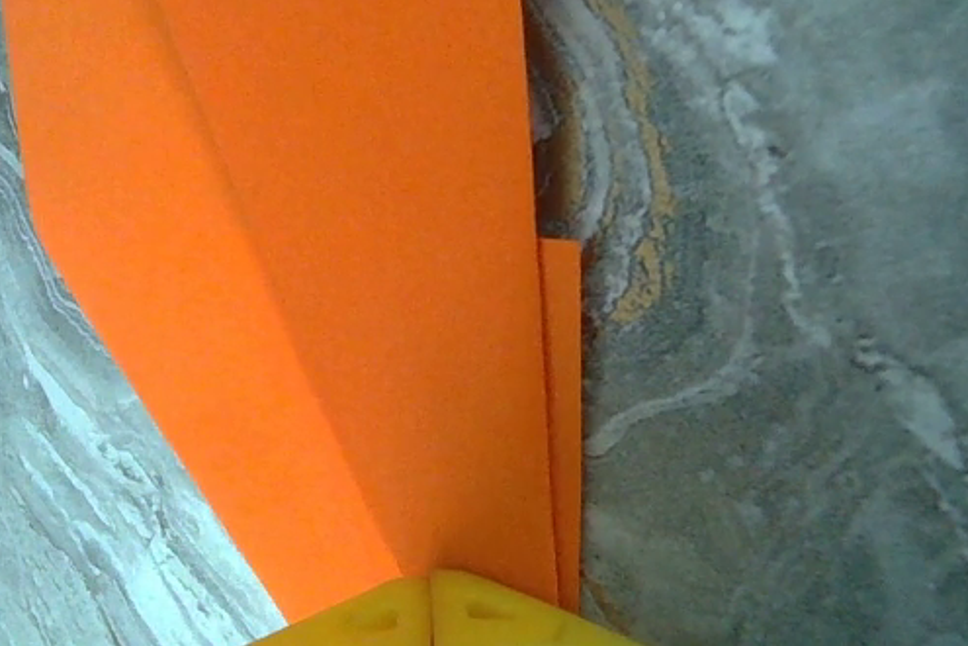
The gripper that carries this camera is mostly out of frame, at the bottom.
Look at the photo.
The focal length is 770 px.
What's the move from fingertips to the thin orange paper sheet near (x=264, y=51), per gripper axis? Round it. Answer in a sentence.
The gripper-frame move from the fingertips to the thin orange paper sheet near (x=264, y=51) is 2 cm left, 6 cm up and 3 cm forward.
